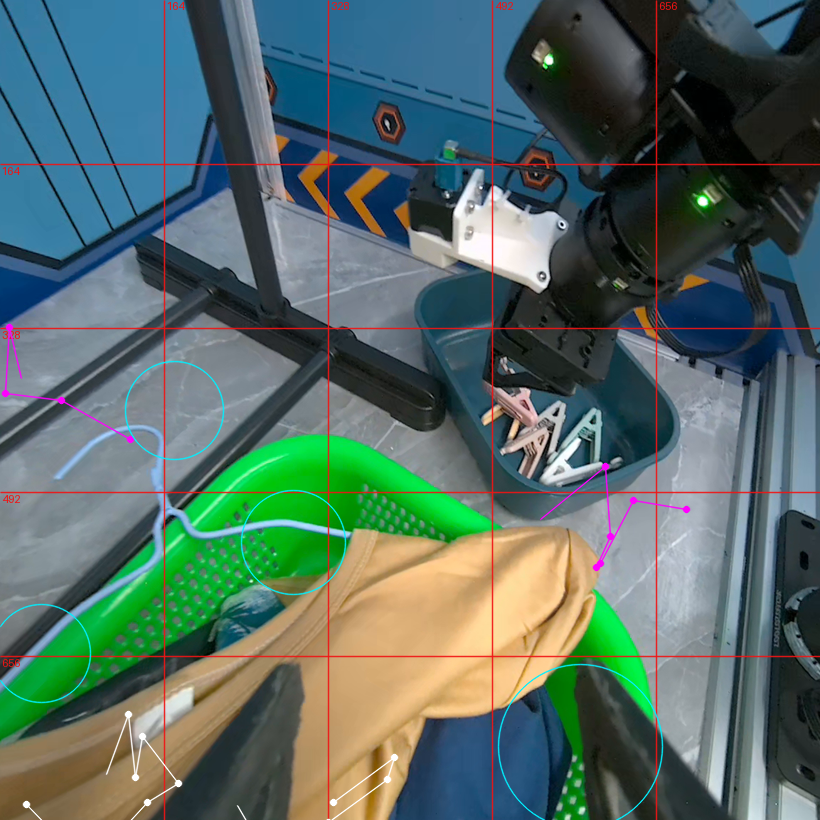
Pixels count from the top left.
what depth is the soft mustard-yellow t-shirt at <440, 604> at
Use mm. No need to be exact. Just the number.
235
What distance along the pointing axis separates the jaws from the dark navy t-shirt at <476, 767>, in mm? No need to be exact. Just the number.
65
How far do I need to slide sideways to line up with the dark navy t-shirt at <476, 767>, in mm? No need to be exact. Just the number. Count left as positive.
-15
